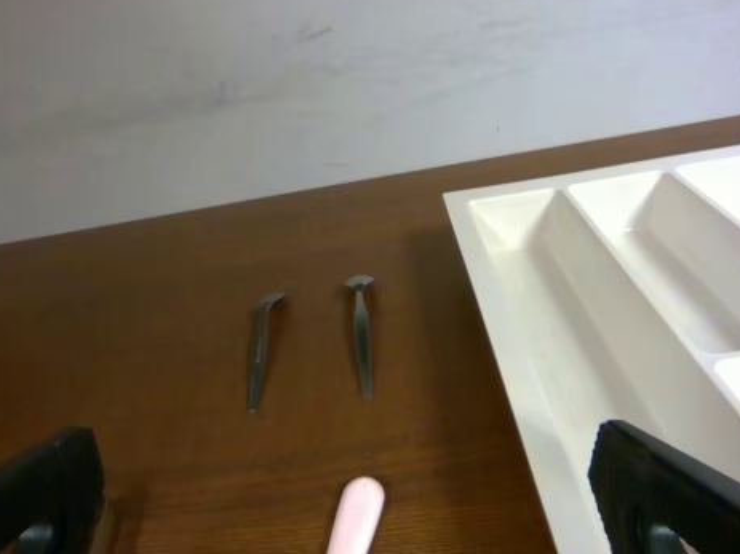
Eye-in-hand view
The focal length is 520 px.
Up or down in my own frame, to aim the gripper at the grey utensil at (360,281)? down
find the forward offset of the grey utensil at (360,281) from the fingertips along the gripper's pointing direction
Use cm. 31.2 centimeters
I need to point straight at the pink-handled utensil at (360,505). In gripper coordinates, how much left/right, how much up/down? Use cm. 0.5 centimeters to the right / 14.6 centimeters down
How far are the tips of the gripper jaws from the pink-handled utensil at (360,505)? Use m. 0.182 meters
